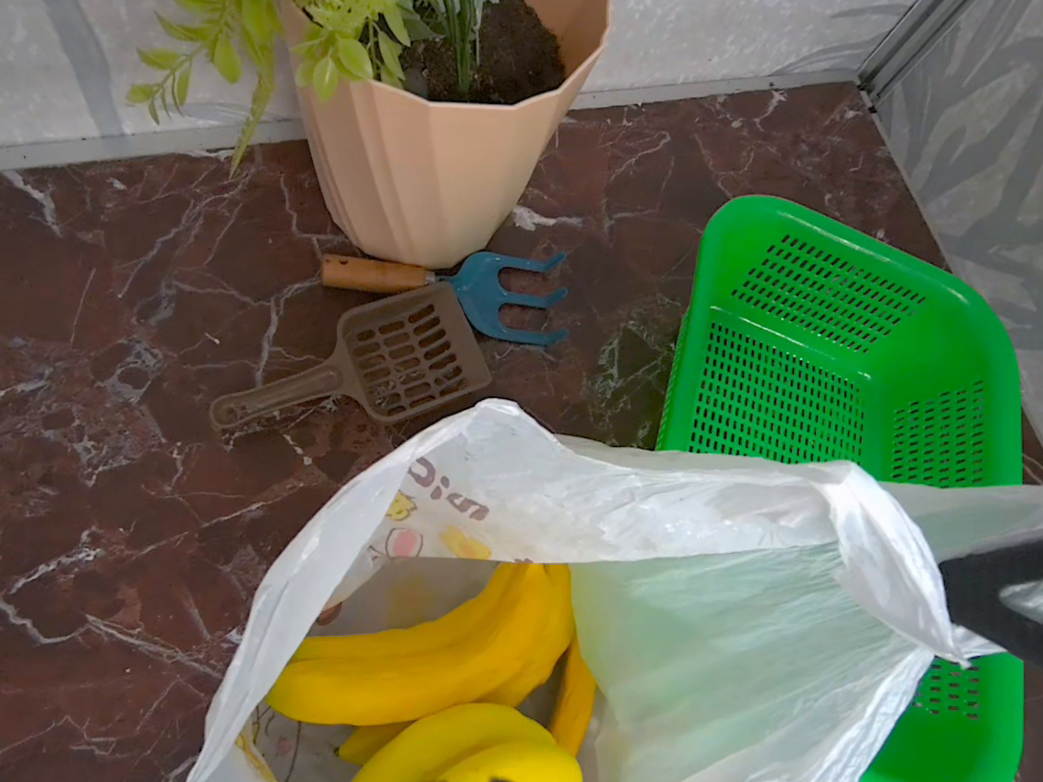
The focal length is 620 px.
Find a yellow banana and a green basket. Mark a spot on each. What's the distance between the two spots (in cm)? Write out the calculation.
Yellow banana: at (390, 686), depth ≈ 34.1 cm
Green basket: at (846, 355), depth ≈ 55.5 cm
Difference across the image ≈ 43.3 cm
Depth difference = 55.5 − 34.1 = 21.4 cm
Total distance = √(difference across the image² + depth difference²) = √(43.3² + 21.4²) = 48.3 cm
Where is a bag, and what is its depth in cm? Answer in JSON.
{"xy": [778, 609], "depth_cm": 24.0}
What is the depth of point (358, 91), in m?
0.331
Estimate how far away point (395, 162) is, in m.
0.371
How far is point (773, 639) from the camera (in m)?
0.239
